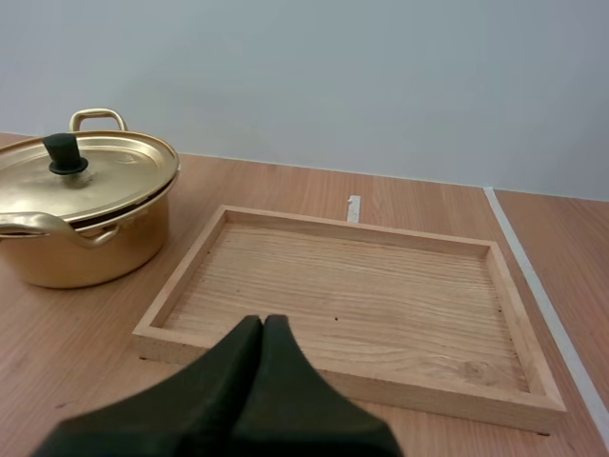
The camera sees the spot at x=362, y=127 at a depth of 447 mm.
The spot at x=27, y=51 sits 458 mm from the camera.
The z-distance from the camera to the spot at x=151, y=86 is 458 mm.
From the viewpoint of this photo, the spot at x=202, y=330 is 259 mm away.
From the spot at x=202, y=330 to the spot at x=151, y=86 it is 342 mm.
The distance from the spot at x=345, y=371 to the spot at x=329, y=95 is 320 mm.
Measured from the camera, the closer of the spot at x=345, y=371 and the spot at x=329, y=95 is the spot at x=345, y=371.
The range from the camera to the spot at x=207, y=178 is 457 mm.
